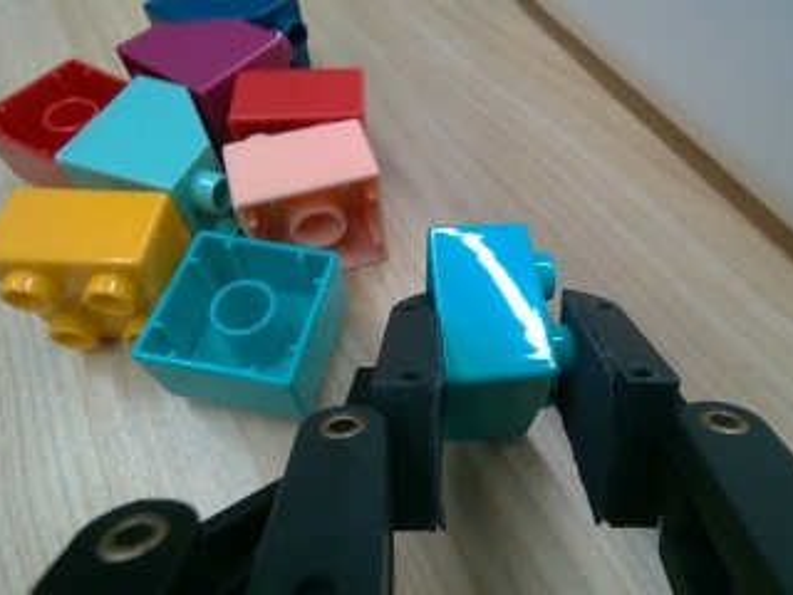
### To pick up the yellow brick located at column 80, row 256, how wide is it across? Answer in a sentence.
That'd be about 1.4 inches.

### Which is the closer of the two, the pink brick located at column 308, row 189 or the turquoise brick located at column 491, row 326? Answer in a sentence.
The turquoise brick is closer.

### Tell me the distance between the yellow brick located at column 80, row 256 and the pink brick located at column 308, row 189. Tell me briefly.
About 1.8 inches.

